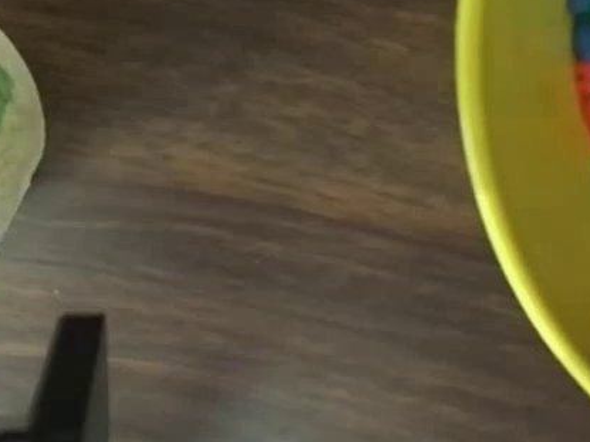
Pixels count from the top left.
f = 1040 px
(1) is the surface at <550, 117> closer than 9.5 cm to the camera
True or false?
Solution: False.
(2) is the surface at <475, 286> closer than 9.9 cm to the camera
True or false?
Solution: False.
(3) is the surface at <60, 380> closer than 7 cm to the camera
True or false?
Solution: False.
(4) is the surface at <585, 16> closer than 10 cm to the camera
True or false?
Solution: False.
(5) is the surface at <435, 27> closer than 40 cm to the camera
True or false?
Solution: True.
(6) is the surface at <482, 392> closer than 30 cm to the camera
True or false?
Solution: True.
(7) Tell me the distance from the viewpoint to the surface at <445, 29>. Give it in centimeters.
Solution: From where the picture was taken, the surface at <445, 29> is about 20.5 cm away.
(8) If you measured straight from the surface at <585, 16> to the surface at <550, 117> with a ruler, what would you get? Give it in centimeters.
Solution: The actual distance between the surface at <585, 16> and the surface at <550, 117> is close to 2.3 cm.
